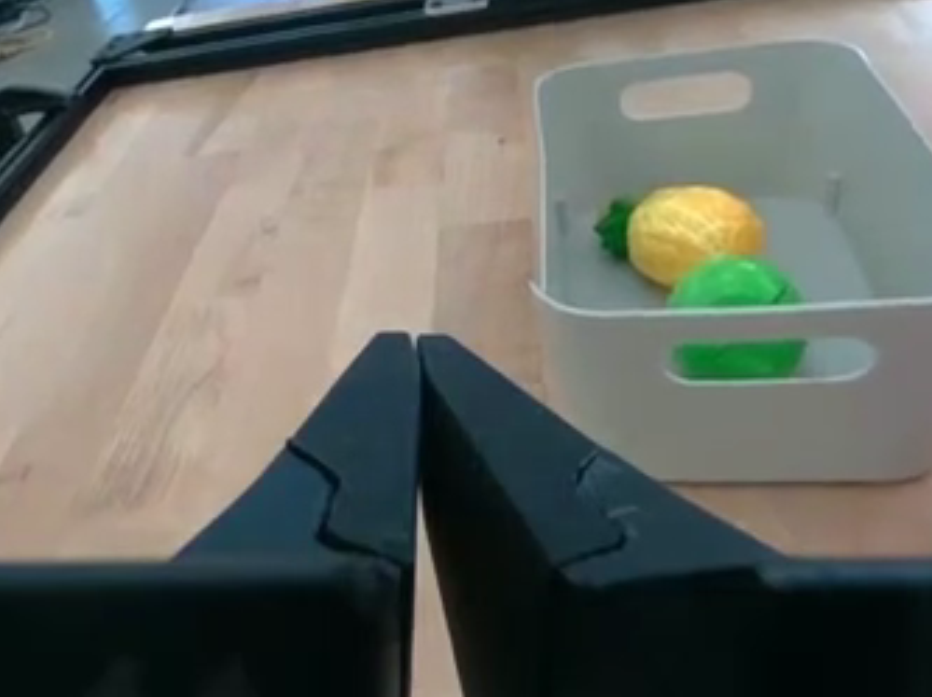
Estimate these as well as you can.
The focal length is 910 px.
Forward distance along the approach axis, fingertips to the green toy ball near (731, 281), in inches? 7.9
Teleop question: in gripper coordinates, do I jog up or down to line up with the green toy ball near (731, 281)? down
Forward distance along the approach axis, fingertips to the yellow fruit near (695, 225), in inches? 9.9
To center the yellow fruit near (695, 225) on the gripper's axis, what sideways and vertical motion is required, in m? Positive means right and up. 0.135, -0.071
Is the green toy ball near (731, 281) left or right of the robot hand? right
